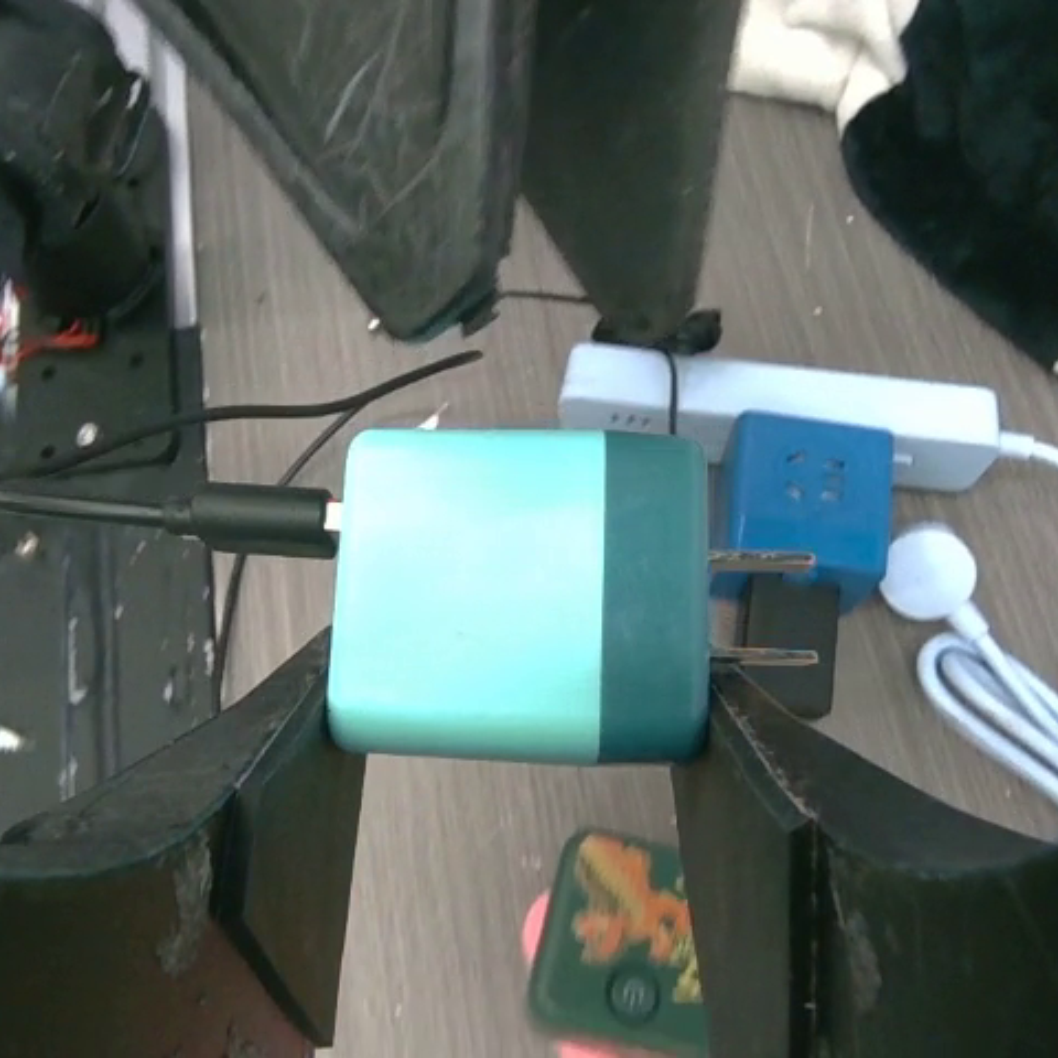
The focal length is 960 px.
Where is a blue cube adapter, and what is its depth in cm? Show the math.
Pixel: (523, 534)
Endpoints: (335, 587), (705, 603)
Apparent size = √((705 − 335)² + (603 − 587)²) = 370 px
True size ≈ 4.4 cm
Distance from the camera = focal length × true size ÷ apparent size = 960 × 4.4 ÷ 370 = 11.4 cm
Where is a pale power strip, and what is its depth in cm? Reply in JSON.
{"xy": [940, 417], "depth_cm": 36.8}
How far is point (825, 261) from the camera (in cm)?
45.4
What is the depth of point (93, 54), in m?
0.350
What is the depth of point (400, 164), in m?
0.095
